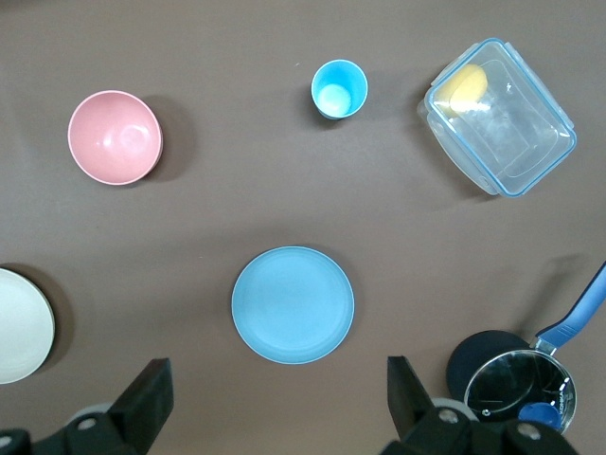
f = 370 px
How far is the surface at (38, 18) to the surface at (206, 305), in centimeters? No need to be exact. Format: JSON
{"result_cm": 52}
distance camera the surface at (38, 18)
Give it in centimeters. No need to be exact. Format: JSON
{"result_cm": 56}
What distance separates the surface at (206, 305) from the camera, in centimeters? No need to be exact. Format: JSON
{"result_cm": 62}
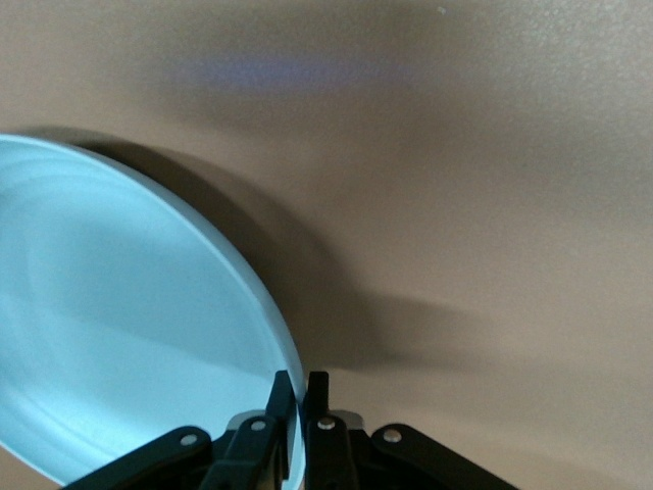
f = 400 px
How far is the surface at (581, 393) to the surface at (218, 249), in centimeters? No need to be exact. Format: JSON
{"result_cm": 14}
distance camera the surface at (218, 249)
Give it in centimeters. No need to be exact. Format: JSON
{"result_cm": 13}
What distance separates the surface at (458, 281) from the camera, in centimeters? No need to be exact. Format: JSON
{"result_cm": 14}
